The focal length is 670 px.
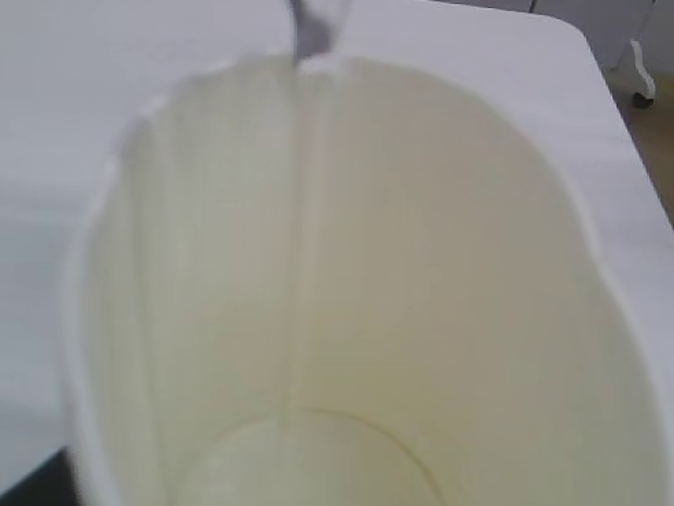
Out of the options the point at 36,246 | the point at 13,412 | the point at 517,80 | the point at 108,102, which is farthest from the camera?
the point at 517,80

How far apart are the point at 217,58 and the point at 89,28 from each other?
0.260 ft

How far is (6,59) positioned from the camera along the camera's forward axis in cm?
35.2

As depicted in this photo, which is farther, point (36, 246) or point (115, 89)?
point (115, 89)

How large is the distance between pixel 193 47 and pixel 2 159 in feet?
0.457

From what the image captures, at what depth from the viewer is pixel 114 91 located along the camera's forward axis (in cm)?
34.1

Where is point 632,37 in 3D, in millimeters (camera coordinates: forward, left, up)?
(1785, -754, 552)

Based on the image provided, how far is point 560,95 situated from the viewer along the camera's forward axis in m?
0.393

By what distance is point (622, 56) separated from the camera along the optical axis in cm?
181.6

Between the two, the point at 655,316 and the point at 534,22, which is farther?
the point at 534,22

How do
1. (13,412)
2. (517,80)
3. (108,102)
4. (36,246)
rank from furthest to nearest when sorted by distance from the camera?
(517,80) → (108,102) → (36,246) → (13,412)

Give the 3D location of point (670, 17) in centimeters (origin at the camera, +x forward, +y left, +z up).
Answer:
(175.5, -83.5, 59.2)

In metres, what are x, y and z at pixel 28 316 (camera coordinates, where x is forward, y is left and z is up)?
(0.228, 0.106, -0.022)

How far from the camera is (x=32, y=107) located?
1.054 ft

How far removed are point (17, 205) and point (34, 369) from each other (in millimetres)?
87

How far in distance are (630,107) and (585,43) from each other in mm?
1511

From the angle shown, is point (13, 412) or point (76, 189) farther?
point (76, 189)

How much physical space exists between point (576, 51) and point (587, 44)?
0.015m

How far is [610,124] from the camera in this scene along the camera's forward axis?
1.227ft

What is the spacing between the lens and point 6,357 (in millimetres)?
215

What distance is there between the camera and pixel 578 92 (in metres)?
0.398

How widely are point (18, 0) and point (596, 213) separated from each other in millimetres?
350

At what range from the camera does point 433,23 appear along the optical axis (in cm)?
44.7
